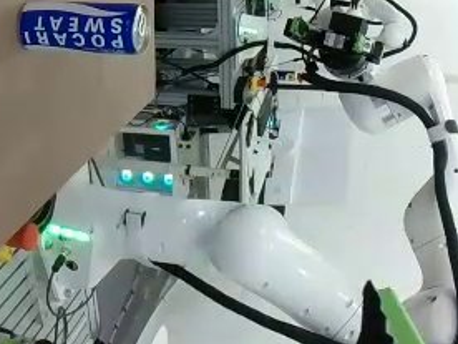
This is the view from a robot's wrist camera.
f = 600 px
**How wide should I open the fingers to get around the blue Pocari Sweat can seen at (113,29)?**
Just about 4.7 cm.

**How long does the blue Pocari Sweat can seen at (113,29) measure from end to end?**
13.6 cm, roughly.

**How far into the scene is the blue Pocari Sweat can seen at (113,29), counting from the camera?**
It's roughly 58.8 cm from the lens.

